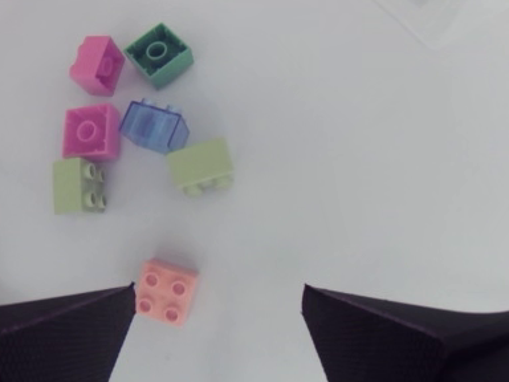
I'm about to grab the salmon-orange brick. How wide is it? 0.032 meters.
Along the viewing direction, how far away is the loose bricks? 0.154 meters.
